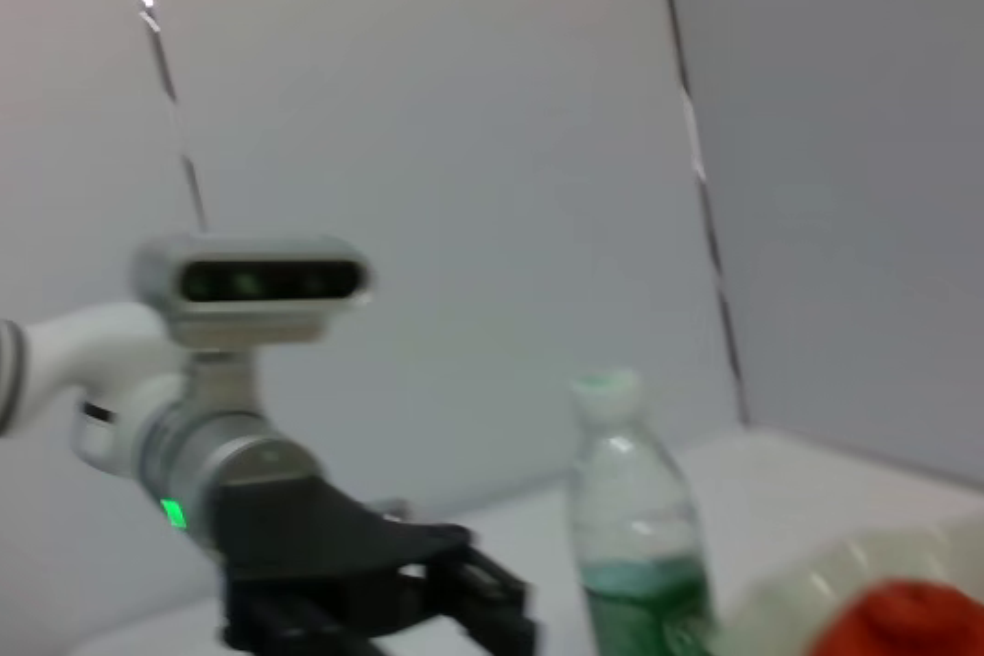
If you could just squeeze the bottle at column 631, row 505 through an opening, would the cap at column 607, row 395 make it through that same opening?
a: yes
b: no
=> a
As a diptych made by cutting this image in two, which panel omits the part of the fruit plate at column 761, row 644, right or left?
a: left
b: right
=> a
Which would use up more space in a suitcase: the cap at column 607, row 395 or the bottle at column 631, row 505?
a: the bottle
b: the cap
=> a
